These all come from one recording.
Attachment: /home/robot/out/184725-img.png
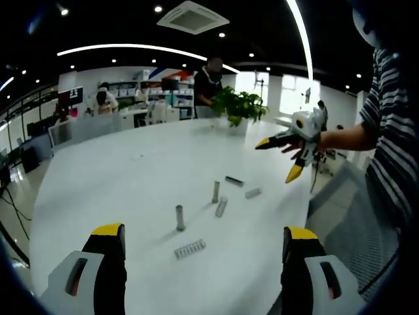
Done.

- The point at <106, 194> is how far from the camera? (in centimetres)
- 29.5 centimetres
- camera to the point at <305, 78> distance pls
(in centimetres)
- 308.0 centimetres
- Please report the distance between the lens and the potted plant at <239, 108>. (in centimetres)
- 82.4 centimetres
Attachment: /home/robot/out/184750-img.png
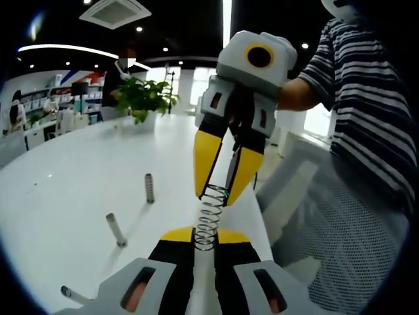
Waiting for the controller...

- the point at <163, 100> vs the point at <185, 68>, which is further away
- the point at <185, 68>
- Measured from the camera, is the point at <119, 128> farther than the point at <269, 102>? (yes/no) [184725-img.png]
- no
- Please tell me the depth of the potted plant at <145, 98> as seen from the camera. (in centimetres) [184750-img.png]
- 63.3 centimetres
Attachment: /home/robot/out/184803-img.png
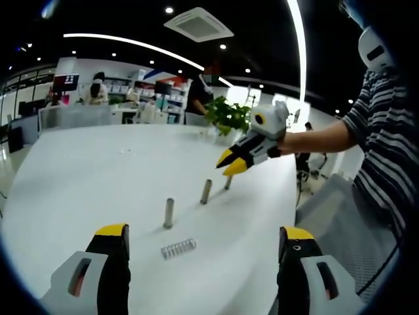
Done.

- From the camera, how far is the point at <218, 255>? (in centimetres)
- 18.2 centimetres
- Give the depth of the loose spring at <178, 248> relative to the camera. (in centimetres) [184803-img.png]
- 17.8 centimetres
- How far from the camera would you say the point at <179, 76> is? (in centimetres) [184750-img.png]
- 421.3 centimetres
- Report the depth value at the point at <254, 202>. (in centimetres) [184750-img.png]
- 28.3 centimetres
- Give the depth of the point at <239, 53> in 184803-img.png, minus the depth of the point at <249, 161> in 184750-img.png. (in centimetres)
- 279.7 centimetres
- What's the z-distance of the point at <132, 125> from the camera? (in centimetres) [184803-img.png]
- 100.6 centimetres
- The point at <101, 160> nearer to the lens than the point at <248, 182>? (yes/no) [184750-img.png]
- no
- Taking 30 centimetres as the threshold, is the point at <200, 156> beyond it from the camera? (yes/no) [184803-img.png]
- yes
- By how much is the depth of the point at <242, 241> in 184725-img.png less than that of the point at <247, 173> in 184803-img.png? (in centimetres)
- 31.7 centimetres
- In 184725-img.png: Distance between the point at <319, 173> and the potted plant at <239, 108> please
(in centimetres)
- 248.6 centimetres
